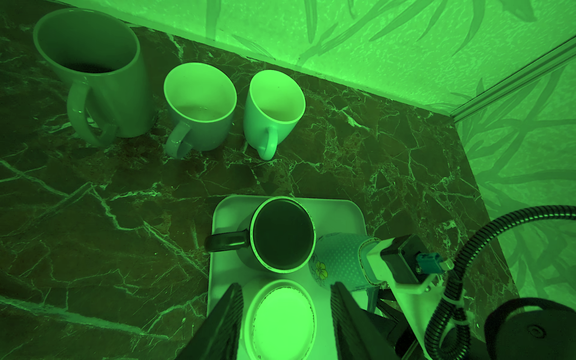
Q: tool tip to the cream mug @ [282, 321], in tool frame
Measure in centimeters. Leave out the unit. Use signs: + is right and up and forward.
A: [-0.3, -13.2, 6.5]
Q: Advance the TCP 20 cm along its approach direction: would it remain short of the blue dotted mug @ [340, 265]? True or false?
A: False
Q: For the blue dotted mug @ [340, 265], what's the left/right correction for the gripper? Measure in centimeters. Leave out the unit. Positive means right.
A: 7.3
